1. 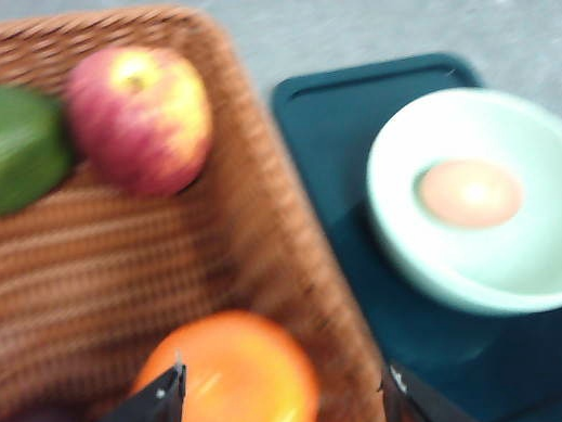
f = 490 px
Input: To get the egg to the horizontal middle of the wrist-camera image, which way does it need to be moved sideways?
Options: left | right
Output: left
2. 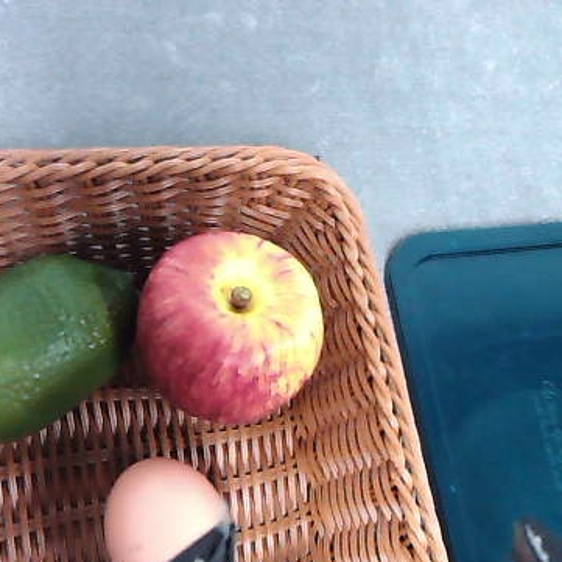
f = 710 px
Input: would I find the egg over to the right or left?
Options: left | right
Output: left
